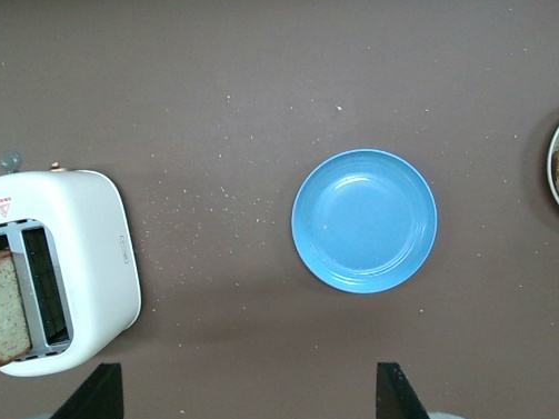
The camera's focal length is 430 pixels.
Distance from the claw tips to the toaster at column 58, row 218 is estimated at 367 millimetres.
